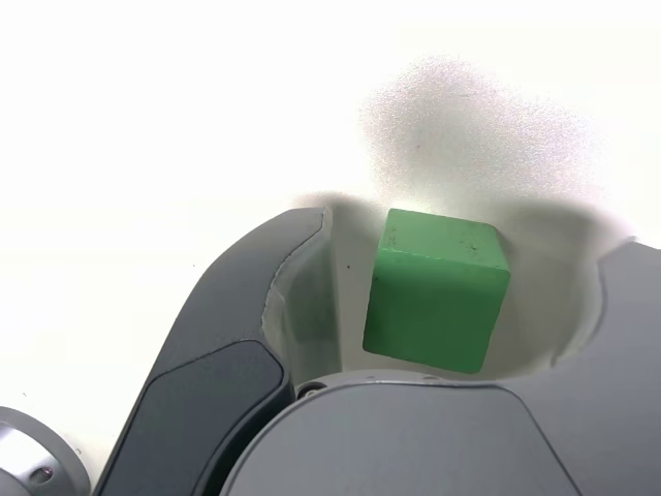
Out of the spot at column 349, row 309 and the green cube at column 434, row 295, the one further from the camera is the spot at column 349, row 309.
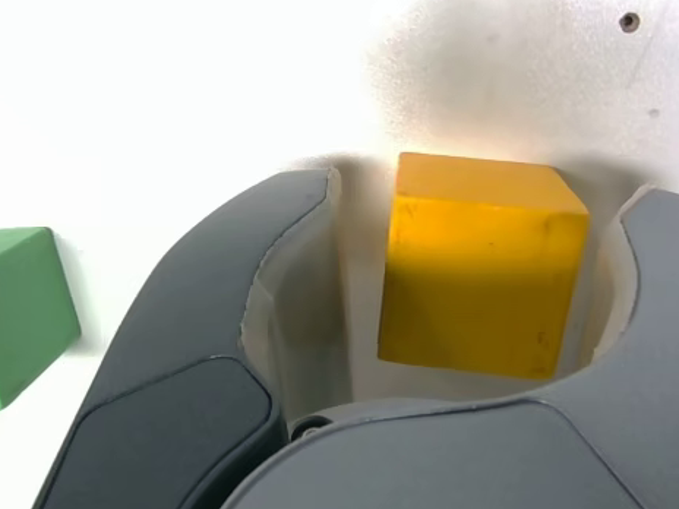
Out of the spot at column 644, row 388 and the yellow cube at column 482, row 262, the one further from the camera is the yellow cube at column 482, row 262.
